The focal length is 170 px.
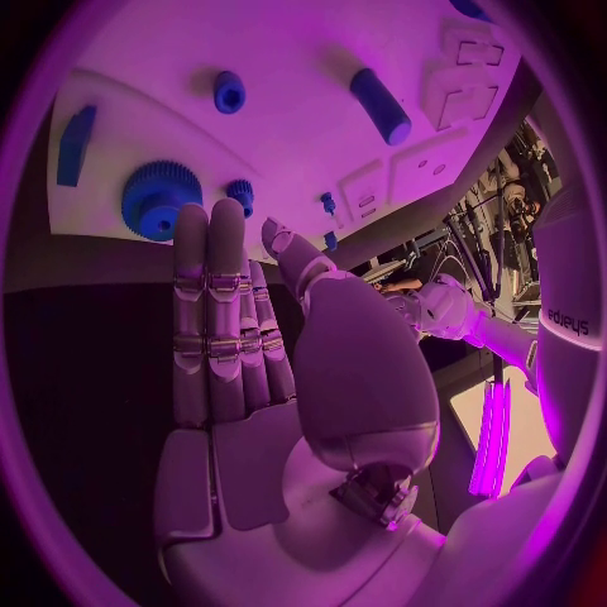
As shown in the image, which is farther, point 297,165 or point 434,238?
point 434,238

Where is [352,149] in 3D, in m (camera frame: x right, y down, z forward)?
(0.047, -0.108, 0.123)

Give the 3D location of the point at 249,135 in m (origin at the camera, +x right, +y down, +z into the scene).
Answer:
(-0.031, -0.083, 0.084)

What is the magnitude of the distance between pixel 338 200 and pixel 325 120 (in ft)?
0.377

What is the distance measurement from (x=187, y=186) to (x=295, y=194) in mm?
106

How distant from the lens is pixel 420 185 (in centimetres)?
20.1

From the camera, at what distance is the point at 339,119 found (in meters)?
0.091

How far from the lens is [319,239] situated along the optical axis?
0.293 metres

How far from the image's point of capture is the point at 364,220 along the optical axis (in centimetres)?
27.1

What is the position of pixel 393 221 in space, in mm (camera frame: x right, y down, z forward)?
(219, -150, 342)

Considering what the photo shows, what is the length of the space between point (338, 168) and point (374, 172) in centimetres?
4.7

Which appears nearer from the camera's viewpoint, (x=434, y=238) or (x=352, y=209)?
(x=352, y=209)

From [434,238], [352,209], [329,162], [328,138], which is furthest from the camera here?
[434,238]

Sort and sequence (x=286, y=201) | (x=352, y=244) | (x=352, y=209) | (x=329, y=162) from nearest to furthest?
(x=329, y=162) → (x=286, y=201) → (x=352, y=209) → (x=352, y=244)

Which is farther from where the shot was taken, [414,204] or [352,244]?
[352,244]

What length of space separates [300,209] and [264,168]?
0.262 feet

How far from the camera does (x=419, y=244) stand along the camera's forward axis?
1.113 metres

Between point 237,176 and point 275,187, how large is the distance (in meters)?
0.039

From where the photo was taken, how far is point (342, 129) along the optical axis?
9.9 cm

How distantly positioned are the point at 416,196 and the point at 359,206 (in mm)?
132

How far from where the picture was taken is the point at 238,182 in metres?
0.118

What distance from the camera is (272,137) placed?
0.299ft

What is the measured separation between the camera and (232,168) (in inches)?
4.14
